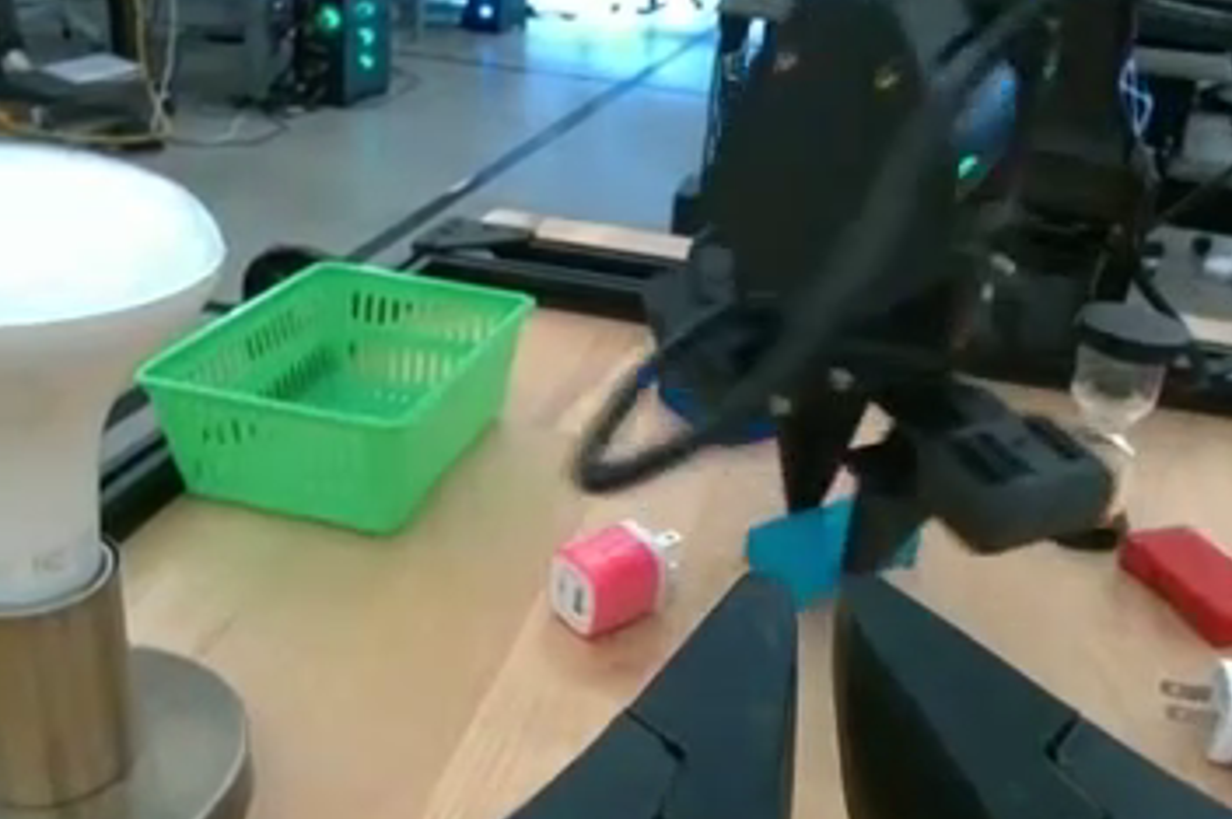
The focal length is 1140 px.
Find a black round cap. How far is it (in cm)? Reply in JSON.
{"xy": [1132, 334], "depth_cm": 46.1}
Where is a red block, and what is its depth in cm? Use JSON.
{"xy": [1219, 596], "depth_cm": 43.8}
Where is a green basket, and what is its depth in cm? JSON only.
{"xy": [386, 365], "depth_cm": 55.8}
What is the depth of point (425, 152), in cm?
365.2
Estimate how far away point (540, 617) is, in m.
0.411
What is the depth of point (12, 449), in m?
0.240
